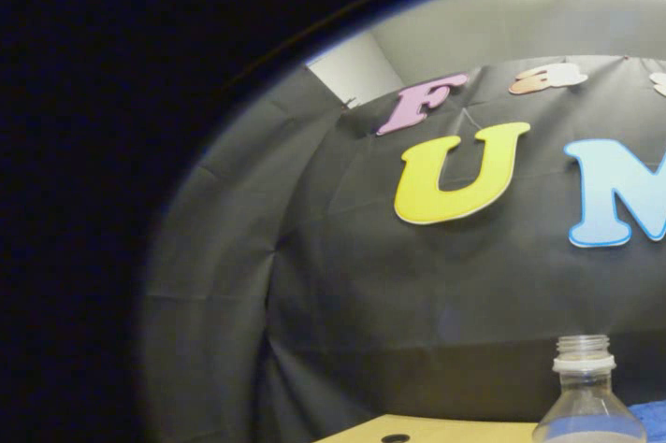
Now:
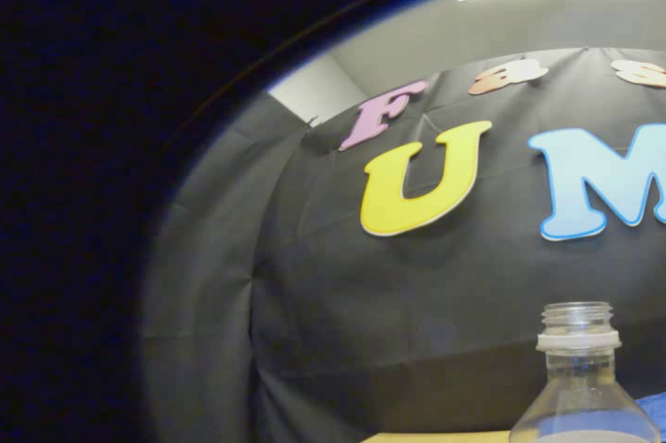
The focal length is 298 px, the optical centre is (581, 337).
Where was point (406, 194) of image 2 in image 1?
[442, 186]
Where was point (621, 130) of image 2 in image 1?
[653, 145]
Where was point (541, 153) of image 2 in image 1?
[575, 161]
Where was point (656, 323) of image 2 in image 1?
out of view
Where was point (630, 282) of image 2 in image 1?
[649, 293]
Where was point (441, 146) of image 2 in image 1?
[480, 143]
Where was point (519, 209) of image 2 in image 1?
[550, 213]
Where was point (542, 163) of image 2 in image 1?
[576, 170]
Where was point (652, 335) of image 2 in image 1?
[663, 345]
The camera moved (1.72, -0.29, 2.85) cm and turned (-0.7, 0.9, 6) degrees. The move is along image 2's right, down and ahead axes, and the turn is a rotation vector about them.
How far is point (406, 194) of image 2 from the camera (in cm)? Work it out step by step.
In image 1: (442, 186)
Lens distortion: too large to triangulate
Depth ≈ 45.2 cm
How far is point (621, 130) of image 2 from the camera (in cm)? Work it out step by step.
In image 1: (653, 145)
Lens distortion: too large to triangulate
Depth ≈ 45.4 cm
